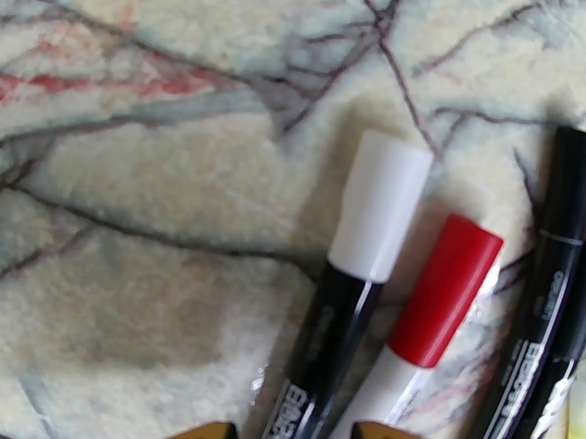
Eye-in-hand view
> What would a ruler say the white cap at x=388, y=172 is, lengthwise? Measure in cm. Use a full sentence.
The estimated length of the white cap at x=388, y=172 is 3.1 cm.
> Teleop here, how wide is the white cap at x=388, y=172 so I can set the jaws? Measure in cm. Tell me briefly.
Measured across, the white cap at x=388, y=172 comes to 1.6 cm.
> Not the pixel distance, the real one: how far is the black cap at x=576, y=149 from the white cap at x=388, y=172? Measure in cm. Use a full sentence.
The segment joining the black cap at x=576, y=149 and the white cap at x=388, y=172 has a length of 5.8 cm.
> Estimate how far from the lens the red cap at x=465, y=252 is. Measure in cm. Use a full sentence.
Along the camera's viewing axis, the red cap at x=465, y=252 is 9.7 cm out.
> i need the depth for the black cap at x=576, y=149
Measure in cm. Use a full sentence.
The black cap at x=576, y=149 appears at a camera distance of 9.6 cm.
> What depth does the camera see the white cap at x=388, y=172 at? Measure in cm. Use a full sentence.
From the lens, the white cap at x=388, y=172 is about 9.1 cm away.
